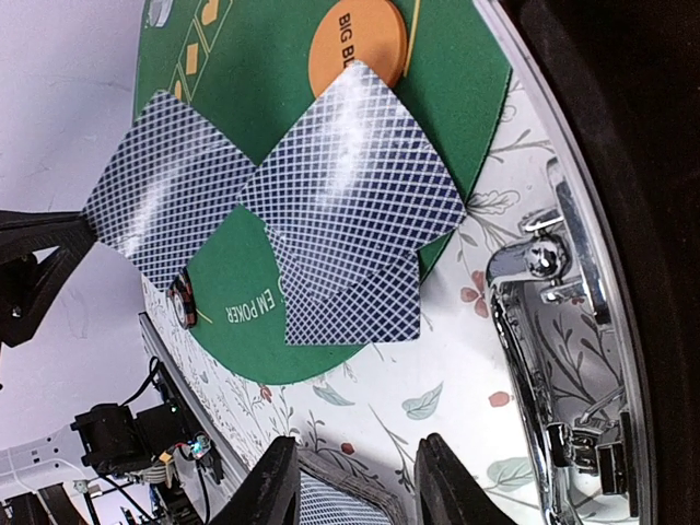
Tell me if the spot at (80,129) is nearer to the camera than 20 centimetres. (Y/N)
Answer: N
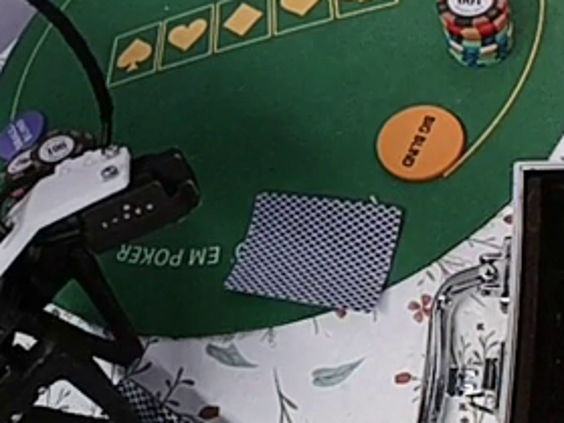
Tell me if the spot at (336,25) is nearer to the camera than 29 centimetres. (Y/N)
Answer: N
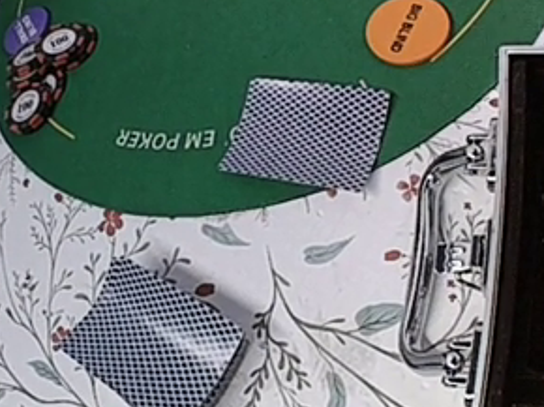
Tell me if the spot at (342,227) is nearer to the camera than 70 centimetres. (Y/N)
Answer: Y
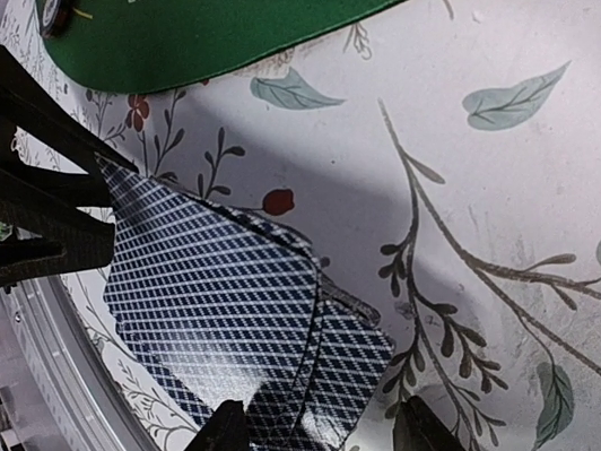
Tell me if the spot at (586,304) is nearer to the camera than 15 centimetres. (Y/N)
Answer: Y
